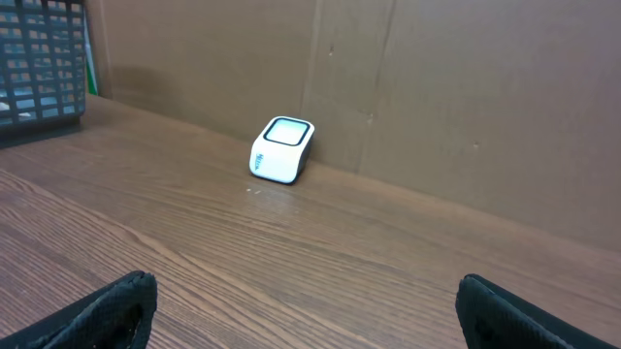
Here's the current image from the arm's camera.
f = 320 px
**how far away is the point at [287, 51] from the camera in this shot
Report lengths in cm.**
Maybe 63.6 centimeters.

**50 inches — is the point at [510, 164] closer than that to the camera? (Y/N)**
Y

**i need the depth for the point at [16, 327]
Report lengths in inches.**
It's about 10.3 inches away.

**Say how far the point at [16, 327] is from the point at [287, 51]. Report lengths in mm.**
Best guess: 568 millimeters.

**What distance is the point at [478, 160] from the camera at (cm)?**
It's roughly 55.0 centimeters from the lens.

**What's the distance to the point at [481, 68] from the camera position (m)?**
Depth: 0.504 meters.

